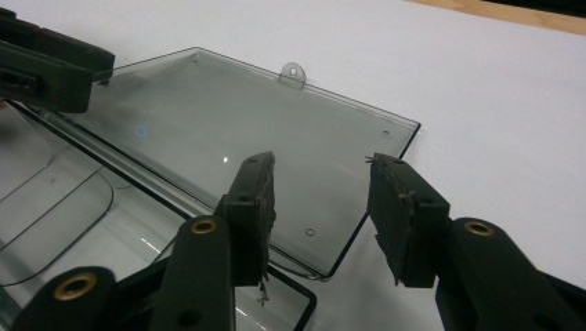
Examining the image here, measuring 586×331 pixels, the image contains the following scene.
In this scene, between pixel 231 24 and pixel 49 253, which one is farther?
pixel 231 24

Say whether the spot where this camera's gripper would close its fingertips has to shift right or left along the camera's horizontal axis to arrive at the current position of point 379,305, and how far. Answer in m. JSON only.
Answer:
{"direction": "right", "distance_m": 0.028}

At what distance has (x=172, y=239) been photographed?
14.6cm

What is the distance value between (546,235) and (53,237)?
239 millimetres

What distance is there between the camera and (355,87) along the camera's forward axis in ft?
0.686

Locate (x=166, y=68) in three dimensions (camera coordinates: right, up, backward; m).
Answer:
(-0.099, 0.077, -0.236)

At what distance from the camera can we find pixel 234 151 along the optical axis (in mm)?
181

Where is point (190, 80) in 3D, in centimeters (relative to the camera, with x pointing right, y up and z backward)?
(-7.7, 6.3, -22.5)

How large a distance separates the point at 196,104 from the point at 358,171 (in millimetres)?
120

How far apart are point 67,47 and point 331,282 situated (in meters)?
0.202

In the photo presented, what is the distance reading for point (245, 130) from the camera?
191 mm

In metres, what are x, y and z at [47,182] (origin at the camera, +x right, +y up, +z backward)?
(-0.141, -0.010, -0.172)

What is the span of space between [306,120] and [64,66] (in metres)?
0.127

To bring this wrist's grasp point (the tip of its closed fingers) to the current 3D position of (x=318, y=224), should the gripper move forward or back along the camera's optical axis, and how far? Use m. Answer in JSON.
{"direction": "forward", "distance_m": 0.036}

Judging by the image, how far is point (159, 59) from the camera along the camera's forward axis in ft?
0.800

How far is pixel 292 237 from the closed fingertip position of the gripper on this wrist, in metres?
0.045

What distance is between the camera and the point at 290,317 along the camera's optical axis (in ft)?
0.403

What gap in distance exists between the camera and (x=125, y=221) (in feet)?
0.503

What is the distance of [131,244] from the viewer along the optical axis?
0.146 meters

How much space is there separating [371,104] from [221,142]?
10.0 centimetres

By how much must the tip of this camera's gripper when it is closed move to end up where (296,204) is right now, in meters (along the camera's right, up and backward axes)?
(-0.007, -0.014, -0.044)

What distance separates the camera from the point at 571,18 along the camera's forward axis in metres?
0.282

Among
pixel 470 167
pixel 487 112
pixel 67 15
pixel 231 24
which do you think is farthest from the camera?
pixel 67 15

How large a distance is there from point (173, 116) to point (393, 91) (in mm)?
150

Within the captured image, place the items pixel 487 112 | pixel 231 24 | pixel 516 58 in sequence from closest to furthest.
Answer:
pixel 487 112, pixel 516 58, pixel 231 24

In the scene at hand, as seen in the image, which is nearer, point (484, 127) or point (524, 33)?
point (484, 127)
